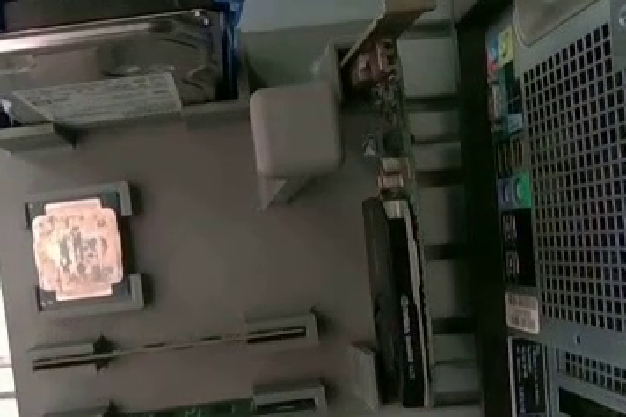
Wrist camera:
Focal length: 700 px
width of the processor chip @ (80, 257): 0.042 metres
